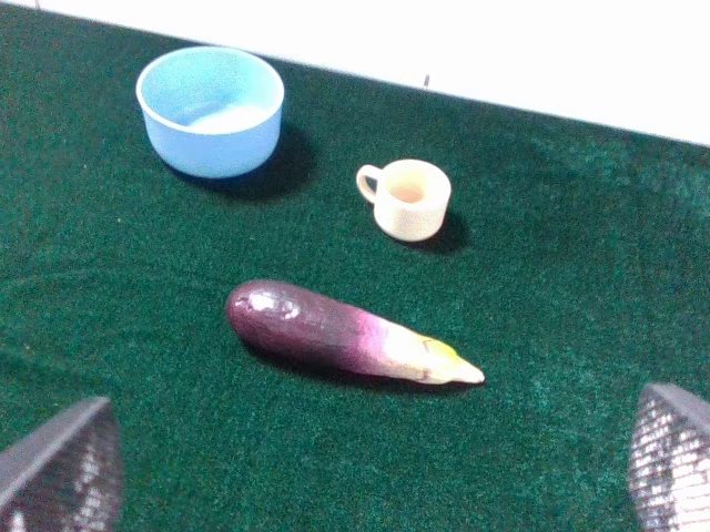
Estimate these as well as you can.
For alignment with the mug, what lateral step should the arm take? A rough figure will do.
4 cm to the right
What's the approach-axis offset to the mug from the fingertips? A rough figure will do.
42 cm
